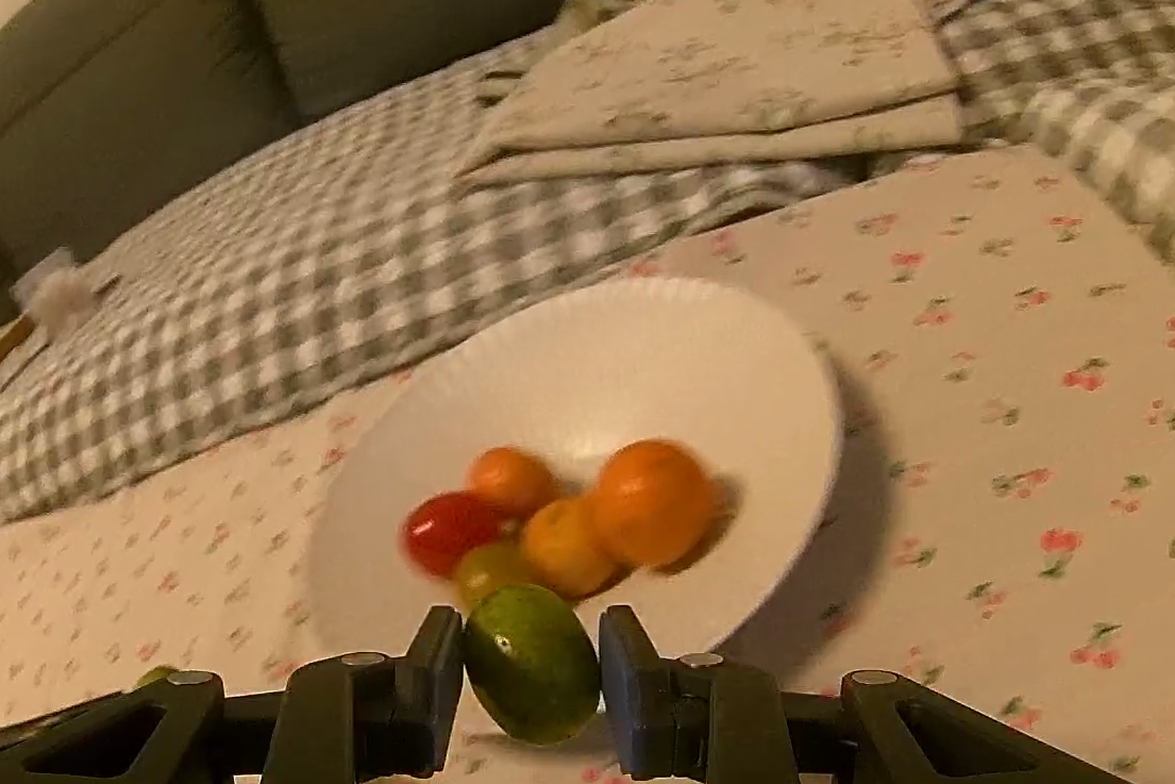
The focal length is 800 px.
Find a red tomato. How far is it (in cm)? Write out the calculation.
Position in the image: (455, 522)
Edges: (411, 560), (483, 501)
Apparent size = sqrt((483 - 411)**2 + (560 - 501)**2) = 93 px
Actual size ~ 3.5 cm
Depth = focal length * actual size / apparent size = 800 * 3.5 / 93 = 30.1 cm
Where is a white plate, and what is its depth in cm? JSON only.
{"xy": [698, 364], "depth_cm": 31.4}
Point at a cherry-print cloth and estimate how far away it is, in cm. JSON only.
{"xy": [1075, 532], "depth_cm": 20.5}
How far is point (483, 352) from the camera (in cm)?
37.2
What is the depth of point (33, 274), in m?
0.682
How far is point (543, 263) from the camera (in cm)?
42.5
